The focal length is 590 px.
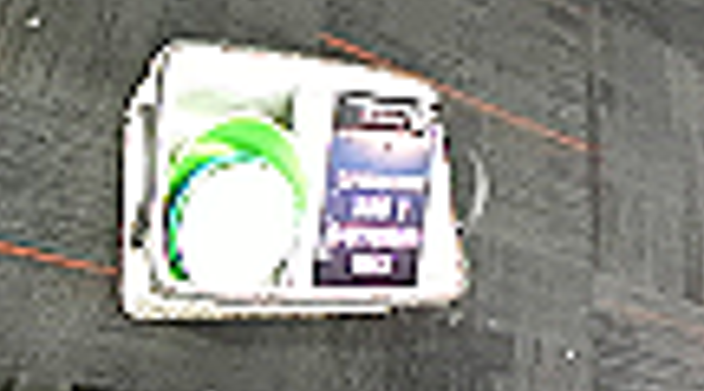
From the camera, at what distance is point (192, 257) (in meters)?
0.62

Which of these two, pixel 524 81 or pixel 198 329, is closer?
pixel 198 329

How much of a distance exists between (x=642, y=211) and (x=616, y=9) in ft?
1.59

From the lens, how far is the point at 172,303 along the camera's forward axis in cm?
58.9

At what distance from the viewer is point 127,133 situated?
0.71 metres

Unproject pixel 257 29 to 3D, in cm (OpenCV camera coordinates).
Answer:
(-14.5, -25.5, 87.7)

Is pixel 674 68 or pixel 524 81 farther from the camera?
pixel 674 68

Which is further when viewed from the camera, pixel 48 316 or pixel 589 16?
pixel 589 16

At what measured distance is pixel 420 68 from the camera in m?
1.04

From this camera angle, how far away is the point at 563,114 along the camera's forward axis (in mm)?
1226

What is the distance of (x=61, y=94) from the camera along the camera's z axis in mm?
696

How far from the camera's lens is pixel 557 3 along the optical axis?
4.279 feet

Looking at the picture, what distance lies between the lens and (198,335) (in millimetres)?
730

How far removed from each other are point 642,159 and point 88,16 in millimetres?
1145

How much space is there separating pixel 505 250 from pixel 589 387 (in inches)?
11.19

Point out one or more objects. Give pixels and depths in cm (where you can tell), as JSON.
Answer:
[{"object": "dark blue packet", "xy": [374, 205], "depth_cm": 73.4}, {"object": "green ring", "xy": [224, 205]}]

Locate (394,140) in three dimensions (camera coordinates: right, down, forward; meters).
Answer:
(0.051, -0.069, 0.735)

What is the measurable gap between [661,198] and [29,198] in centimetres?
124.1
